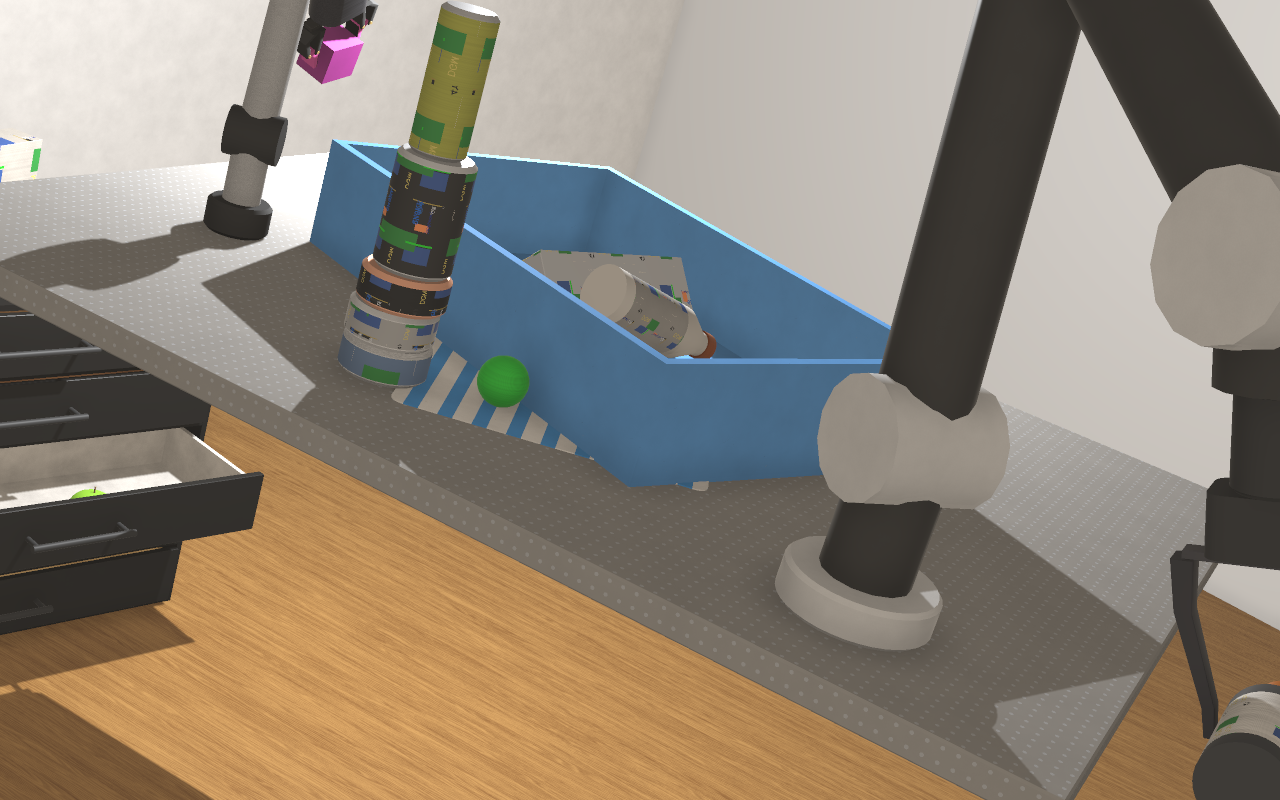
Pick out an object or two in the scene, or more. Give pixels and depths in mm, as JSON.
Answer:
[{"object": "ball", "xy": [503, 381], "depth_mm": 1592}]

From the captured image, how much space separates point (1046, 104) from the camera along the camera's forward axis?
1276mm

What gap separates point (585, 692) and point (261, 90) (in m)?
1.544

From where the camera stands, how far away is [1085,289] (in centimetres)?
460.5

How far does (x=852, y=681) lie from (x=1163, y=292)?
1.417 feet

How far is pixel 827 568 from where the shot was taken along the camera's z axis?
1389 millimetres

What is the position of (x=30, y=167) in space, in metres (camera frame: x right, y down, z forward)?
(-0.911, -0.348, 2.580)

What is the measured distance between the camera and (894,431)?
1302 mm

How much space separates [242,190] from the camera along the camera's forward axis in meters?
1.863

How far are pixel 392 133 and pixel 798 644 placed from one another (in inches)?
141.08

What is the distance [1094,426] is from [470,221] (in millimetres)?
2952

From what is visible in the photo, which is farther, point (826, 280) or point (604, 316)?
point (826, 280)

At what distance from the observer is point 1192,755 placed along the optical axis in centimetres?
354.4

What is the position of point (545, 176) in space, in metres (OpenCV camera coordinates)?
(-0.114, -0.271, 2.090)

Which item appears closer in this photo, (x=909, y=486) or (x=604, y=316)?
(x=909, y=486)

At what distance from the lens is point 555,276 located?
5.850ft

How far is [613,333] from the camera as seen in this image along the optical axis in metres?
1.545
